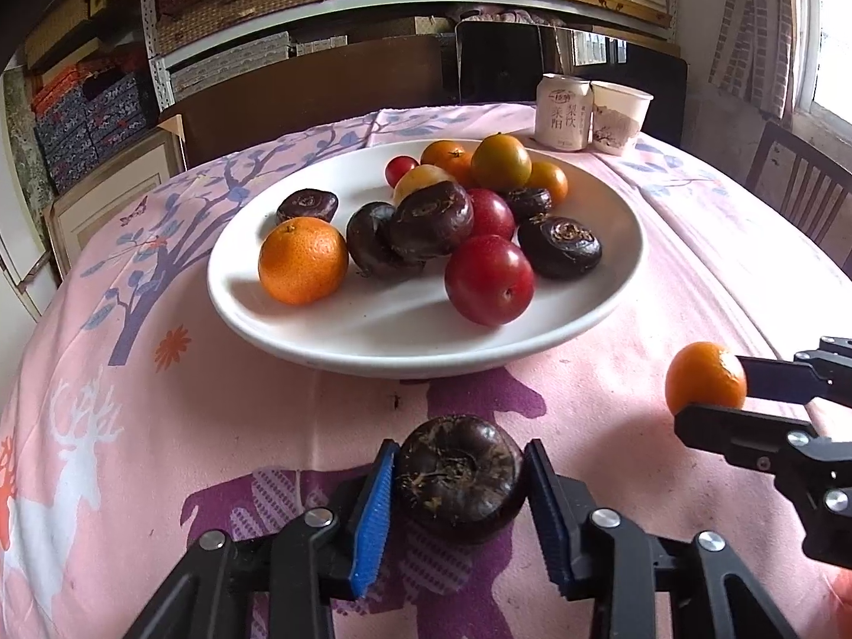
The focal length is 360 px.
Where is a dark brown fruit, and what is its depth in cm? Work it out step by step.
Position in the image: (457, 468)
Edges: (425, 528), (497, 425)
Span in pixels = sqrt((497 - 425)**2 + (528 - 425)**2) = 126 px
Physical span ~ 3.8 cm
Distance from the camera = focal length * physical span / span in pixels = 360 * 3.8 / 126 = 10.9 cm
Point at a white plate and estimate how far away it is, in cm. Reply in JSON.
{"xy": [372, 327], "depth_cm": 16.5}
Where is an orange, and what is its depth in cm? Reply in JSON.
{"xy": [303, 258], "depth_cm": 15.0}
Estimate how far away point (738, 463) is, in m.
0.09
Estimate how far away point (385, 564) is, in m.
0.11
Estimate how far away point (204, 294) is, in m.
0.20
